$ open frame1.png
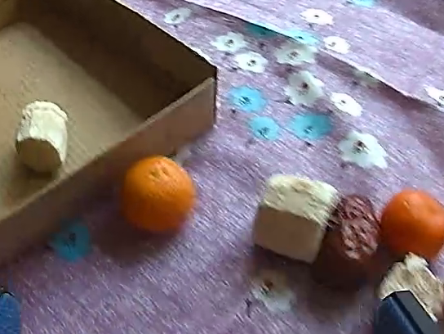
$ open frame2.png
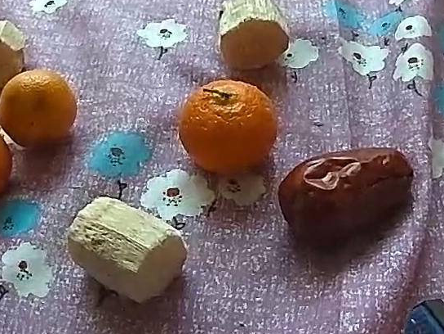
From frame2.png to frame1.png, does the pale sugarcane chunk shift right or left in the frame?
Right
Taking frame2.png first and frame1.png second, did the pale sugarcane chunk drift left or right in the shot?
Right
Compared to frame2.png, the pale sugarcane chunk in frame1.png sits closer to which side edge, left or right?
Right
